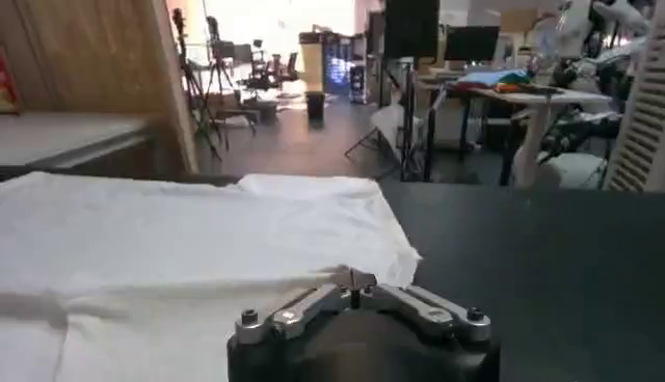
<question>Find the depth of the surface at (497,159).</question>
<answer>About 349.9 centimeters.</answer>
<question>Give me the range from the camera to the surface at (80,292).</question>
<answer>Around 28.1 centimeters.</answer>
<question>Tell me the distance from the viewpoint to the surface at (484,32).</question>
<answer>I'd say 391.0 centimeters.</answer>
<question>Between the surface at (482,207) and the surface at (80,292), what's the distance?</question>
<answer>My estimate is 42.4 centimeters.</answer>
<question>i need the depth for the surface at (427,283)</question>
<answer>Roughly 28.5 centimeters from the viewpoint.</answer>
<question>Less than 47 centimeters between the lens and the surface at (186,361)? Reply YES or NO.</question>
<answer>YES</answer>
